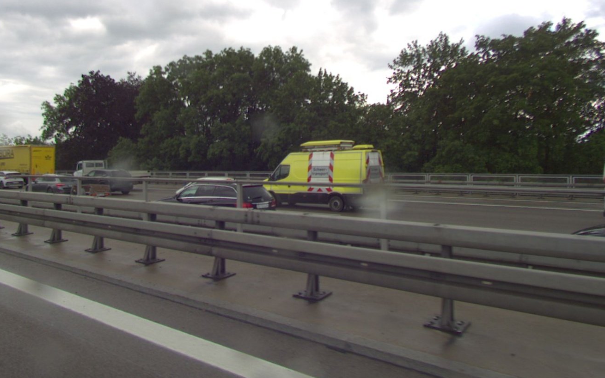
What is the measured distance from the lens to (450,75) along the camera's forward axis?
137 ft

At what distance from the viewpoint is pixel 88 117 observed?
66257mm

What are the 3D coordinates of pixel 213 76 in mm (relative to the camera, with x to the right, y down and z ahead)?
(-10175, -12492, 51416)

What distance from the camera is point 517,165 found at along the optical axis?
3853 cm

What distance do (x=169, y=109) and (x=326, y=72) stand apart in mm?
23416

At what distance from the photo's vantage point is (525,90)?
4126cm

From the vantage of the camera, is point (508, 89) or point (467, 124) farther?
point (467, 124)

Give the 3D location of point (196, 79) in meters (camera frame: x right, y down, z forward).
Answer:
(-11.84, -11.83, 49.77)

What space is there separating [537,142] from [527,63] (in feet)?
21.9

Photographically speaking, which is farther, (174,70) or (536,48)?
(174,70)

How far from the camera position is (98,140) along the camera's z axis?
2649 inches

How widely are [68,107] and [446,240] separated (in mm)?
70443

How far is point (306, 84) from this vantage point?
45675 mm

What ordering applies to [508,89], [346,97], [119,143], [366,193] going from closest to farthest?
[366,193] → [508,89] → [346,97] → [119,143]

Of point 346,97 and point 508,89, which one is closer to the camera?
point 508,89

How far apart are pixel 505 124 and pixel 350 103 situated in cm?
1421

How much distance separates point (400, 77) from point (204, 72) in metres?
22.8

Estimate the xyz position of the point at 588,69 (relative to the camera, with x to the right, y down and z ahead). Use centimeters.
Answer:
(2755, -1141, 4823)

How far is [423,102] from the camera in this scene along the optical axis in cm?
4515

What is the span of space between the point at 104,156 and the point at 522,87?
5572 cm

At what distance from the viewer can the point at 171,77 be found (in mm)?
55275

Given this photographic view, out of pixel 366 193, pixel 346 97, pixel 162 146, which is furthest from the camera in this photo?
pixel 162 146

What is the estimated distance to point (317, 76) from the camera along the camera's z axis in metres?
45.8
